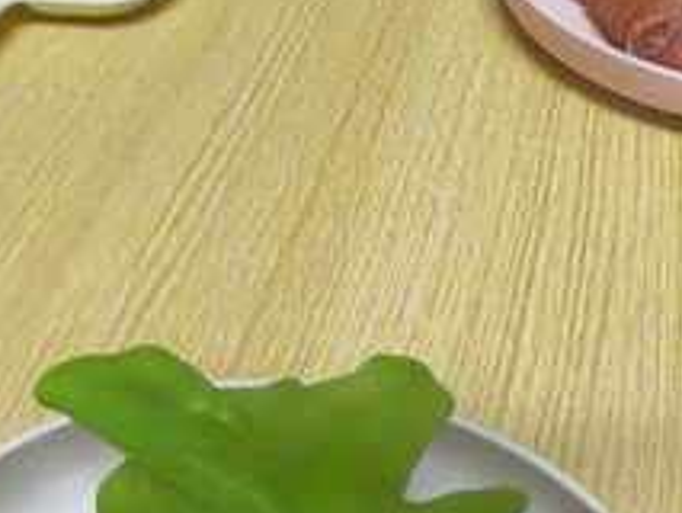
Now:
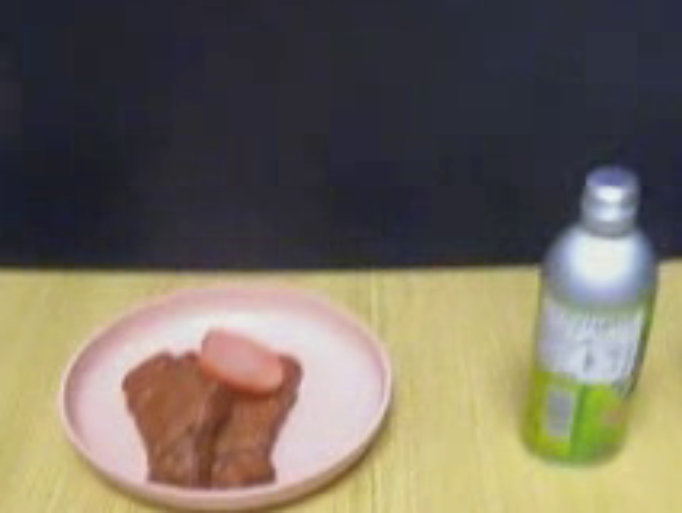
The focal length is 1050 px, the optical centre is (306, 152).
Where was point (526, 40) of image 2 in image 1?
out of view
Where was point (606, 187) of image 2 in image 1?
out of view
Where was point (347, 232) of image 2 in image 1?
out of view
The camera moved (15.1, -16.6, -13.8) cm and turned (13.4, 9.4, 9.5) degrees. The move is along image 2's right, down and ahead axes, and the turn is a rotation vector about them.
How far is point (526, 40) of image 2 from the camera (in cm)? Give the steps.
Match in image 1: out of view, so can't triangulate
Depth: about 76.9 cm
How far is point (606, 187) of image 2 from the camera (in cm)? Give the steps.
Match in image 1: out of view, so can't triangulate
Depth: about 50.1 cm
